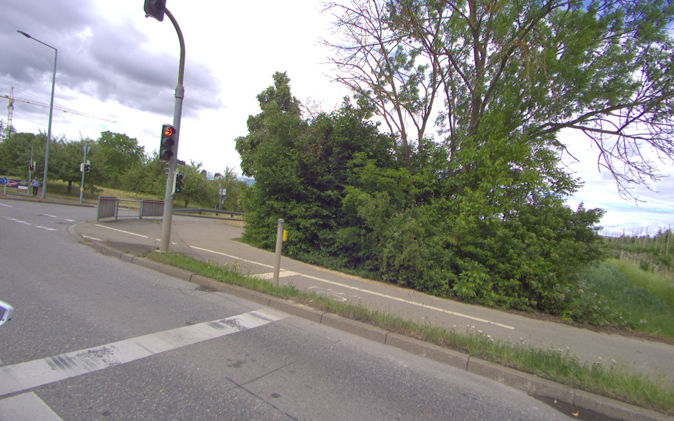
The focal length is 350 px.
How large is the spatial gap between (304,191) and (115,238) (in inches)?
250

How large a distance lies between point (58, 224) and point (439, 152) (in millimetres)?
14202

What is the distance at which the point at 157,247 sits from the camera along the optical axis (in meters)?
9.54

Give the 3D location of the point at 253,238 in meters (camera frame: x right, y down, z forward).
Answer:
(-3.54, 0.73, 14.46)

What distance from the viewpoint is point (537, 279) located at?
28.9 ft

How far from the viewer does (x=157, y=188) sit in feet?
151

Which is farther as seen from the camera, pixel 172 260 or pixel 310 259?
pixel 310 259

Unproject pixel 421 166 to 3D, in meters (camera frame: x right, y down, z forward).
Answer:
(3.12, -1.94, 13.12)

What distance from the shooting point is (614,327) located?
8547 mm

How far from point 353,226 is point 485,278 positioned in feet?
15.2

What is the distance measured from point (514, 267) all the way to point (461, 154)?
458 cm

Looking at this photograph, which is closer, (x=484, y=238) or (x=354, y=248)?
(x=484, y=238)

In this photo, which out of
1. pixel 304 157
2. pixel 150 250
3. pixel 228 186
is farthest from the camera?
pixel 228 186

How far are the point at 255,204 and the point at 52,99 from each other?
67.9 feet

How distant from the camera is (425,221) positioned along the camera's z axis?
9.95 meters

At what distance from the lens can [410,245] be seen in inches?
379

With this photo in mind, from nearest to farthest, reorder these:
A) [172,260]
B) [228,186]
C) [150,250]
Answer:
[172,260]
[150,250]
[228,186]

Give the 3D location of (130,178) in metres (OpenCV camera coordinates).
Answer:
(-28.52, -5.54, 47.48)

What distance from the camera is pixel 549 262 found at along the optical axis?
9.05 metres

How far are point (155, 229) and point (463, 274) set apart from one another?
41.9ft

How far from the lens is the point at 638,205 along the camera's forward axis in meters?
8.48

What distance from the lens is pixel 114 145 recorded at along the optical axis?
57005 mm

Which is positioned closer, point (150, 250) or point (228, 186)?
point (150, 250)
